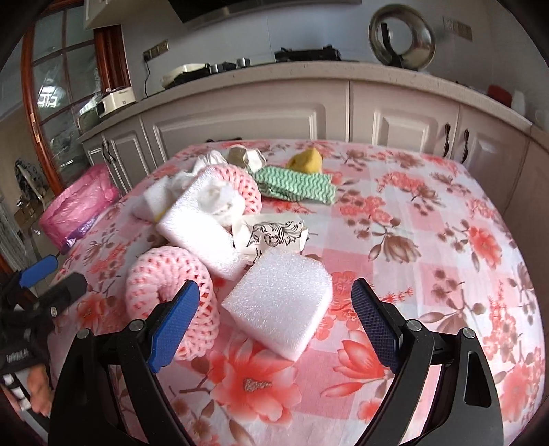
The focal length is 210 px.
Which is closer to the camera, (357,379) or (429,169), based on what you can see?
(357,379)

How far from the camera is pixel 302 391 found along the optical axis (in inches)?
4.91

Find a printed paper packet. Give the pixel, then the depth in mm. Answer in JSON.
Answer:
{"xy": [274, 234], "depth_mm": 185}

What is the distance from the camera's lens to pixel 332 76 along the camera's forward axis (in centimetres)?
36.9

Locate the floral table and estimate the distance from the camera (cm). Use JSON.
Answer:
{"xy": [429, 213], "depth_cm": 25.2}

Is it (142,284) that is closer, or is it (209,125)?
(142,284)

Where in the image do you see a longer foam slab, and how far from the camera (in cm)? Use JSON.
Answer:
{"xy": [202, 230], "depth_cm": 16.8}

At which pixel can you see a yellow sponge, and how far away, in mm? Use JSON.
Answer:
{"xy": [307, 159], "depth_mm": 297}

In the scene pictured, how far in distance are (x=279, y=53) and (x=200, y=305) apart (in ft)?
2.434

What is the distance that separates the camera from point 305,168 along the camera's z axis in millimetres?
287

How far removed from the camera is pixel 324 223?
0.852 feet

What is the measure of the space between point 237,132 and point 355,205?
0.440 metres

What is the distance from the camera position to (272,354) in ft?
0.496

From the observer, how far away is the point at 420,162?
0.375m

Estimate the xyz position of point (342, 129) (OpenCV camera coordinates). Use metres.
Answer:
(0.166, -0.243, 0.474)

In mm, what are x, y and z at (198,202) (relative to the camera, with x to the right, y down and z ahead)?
(-65, -20, 168)

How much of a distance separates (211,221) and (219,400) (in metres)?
0.152

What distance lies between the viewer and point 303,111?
0.476 metres

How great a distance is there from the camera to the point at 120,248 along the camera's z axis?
0.887 feet

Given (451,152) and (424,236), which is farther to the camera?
(451,152)

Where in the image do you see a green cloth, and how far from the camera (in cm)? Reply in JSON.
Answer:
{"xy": [298, 185], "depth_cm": 28.6}

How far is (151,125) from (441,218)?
887 mm

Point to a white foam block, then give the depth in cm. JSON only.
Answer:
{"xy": [280, 302], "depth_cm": 13.3}
